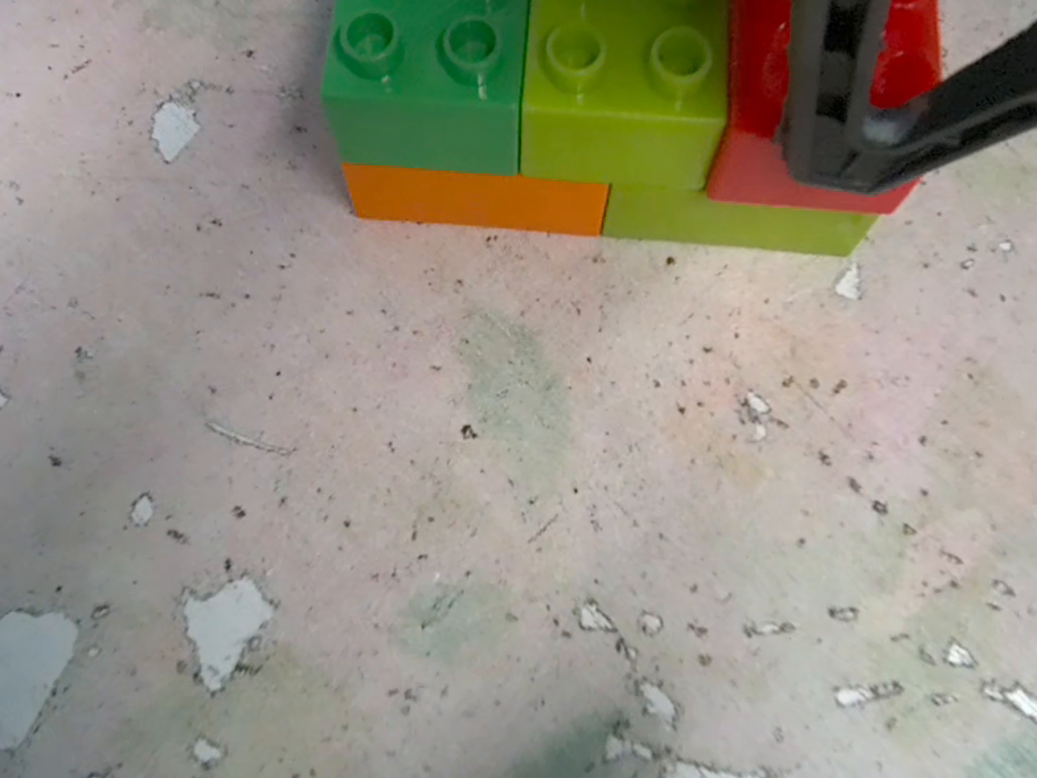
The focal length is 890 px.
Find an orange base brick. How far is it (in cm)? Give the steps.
Pixel: (392, 195)
Edge pixels: (348, 189), (605, 209)
Size in the image = sqrt((605 - 348)**2 + (209 - 189)**2) = 258 px
Actual size ~ 4.7 cm
Depth = focal length * actual size / size in the image = 890 * 4.7 / 258 = 16.2 cm
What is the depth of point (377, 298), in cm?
16.6
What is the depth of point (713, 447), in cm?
15.6
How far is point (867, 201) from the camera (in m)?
0.144
